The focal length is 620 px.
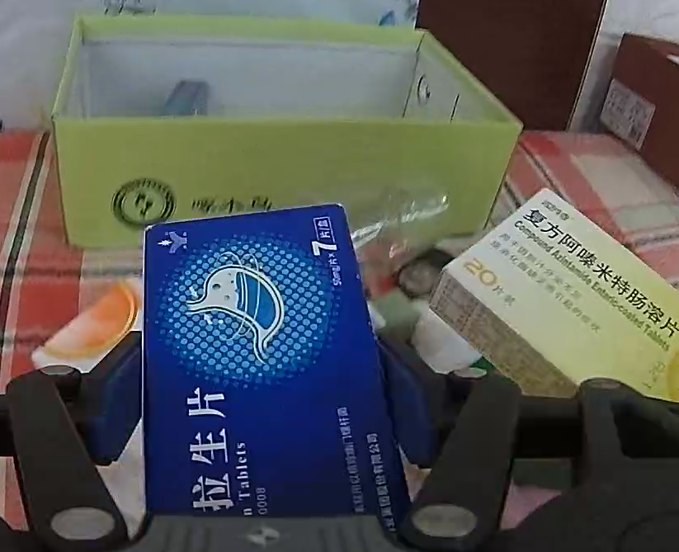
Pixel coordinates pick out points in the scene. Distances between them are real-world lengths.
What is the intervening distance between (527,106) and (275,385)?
0.522 metres

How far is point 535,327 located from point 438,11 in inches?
15.13

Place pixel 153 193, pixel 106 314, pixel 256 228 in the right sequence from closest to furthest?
pixel 256 228, pixel 106 314, pixel 153 193

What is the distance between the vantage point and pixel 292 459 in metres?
0.124

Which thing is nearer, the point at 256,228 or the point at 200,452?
the point at 200,452

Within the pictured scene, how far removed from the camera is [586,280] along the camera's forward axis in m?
0.191

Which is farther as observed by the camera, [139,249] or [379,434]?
[139,249]

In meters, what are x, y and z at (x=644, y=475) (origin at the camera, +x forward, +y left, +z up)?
(0.072, -0.041, -0.027)

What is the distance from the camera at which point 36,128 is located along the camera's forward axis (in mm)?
439

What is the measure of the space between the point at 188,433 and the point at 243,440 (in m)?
0.012

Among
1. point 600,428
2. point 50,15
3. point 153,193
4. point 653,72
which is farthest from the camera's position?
point 653,72

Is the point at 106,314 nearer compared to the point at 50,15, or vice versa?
the point at 106,314

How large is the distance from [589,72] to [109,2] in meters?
0.488

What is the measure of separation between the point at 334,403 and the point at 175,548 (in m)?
0.073

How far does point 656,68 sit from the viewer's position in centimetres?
53.6

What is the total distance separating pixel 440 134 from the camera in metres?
0.348

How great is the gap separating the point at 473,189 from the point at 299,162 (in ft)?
0.398

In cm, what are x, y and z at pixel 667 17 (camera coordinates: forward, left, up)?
(59.2, -39.1, 28.0)

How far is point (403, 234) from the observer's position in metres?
0.334

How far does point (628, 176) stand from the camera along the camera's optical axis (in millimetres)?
538

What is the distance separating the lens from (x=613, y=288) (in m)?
0.190

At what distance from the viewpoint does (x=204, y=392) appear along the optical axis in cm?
13.1

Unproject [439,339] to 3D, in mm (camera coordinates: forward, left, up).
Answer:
(319, -52, -34)
